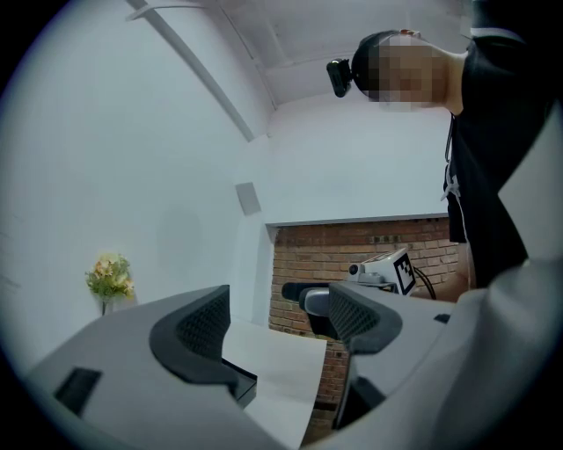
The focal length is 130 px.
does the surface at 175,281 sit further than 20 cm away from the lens Yes
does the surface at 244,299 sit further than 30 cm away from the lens Yes
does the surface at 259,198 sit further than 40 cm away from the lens Yes
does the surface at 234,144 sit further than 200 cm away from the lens No
